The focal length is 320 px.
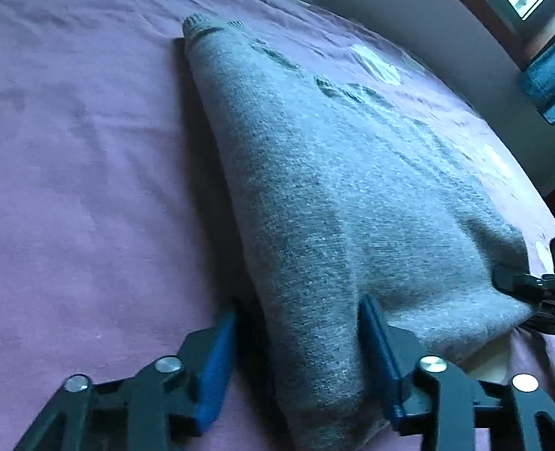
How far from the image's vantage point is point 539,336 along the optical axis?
8.66 inches

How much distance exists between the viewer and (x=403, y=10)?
615mm

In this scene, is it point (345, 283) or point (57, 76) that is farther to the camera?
point (57, 76)

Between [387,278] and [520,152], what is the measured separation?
5.577ft

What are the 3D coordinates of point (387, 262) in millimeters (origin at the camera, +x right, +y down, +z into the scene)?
(44, 15, 124)

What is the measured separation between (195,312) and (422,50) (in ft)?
2.974

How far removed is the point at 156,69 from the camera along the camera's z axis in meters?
0.175

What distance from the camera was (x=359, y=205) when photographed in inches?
5.04

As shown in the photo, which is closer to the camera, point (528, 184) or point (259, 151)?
point (259, 151)

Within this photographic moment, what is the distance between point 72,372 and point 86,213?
5.9 centimetres

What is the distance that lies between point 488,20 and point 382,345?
105.0 centimetres

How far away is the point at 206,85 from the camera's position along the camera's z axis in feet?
0.495

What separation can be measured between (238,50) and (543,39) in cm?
127.6

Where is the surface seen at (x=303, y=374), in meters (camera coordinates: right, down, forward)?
(0.007, 0.044, 0.087)

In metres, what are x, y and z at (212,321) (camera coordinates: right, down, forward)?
(-0.024, 0.034, 0.110)

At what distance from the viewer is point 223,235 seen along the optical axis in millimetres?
135

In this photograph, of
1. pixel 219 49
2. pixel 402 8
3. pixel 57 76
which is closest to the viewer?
pixel 57 76

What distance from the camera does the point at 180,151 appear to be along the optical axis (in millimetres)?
150

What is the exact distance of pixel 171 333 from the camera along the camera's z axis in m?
0.100

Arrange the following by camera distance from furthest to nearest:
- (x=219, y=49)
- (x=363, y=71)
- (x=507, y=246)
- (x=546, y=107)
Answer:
(x=546, y=107) → (x=363, y=71) → (x=507, y=246) → (x=219, y=49)

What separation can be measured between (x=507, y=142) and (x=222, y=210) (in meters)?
1.537

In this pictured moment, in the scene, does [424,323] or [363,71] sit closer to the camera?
[424,323]

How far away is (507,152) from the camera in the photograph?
72.5cm
